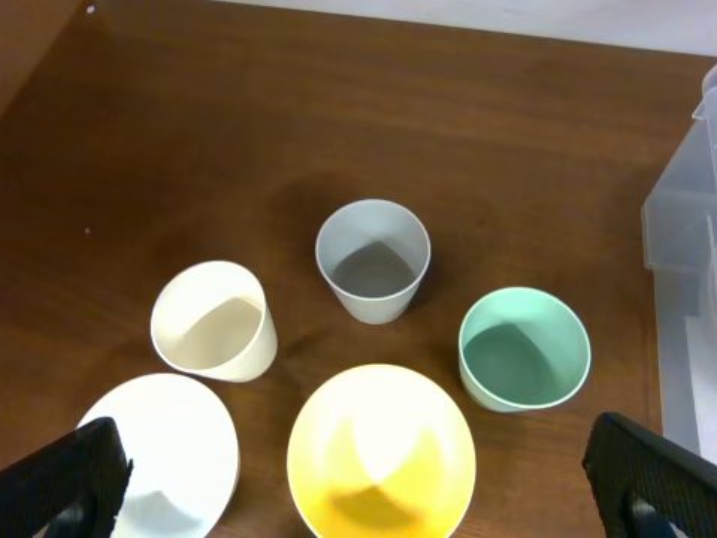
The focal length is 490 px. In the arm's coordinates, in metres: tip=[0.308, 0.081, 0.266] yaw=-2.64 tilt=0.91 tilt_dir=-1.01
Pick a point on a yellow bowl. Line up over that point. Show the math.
Yellow bowl: pixel (381, 455)
Going straight down, the gripper lands at: (388, 487)
Gap right in the picture ≈ -0.005 m
Gap up in the picture ≈ 0.021 m
Picture right, in the arm's axes = (cos(yaw), sin(yaw)) = (cos(-2.64), sin(-2.64)) = (-0.877, -0.481)
Picture up, in the arm's axes = (-sin(yaw), cos(yaw)) = (0.481, -0.877)
Move = gap right × picture right + gap up × picture up = -0.005 × (-0.877, -0.481) + 0.021 × (0.481, -0.877) = (0.014, -0.016) m
New position = tip + move = (0.308, 0.081) + (0.014, -0.016) = (0.322, 0.065) m
Distance to move = √(0.014² + (-0.016)²) = 0.021 m
Lined up before moving (within 0.02 m)? 0.021 ≥ 0.02, so no
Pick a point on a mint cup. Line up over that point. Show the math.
Mint cup: pixel (525, 338)
Going straight down, the gripper lands at: (388, 487)
Gap right in the picture ≈ 0.104 m
Gap up in the picture ≈ 0.103 m
Picture right, in the arm's axes = (cos(yaw), sin(yaw)) = (cos(-2.64), sin(-2.64)) = (-0.877, -0.481)
Picture up, in the arm's axes = (-sin(yaw), cos(yaw)) = (0.481, -0.877)
Move = gap right × picture right + gap up × picture up = 0.104 × (-0.877, -0.481) + 0.103 × (0.481, -0.877) = (-0.042, -0.140) m
New position = tip + move = (0.308, 0.081) + (-0.042, -0.140) = (0.266, -0.059) m
Distance to move = √((-0.042)² + (-0.140)²) = 0.146 m
Lined up before moving (within 0.02 m)? 0.146 ≥ 0.02, so no
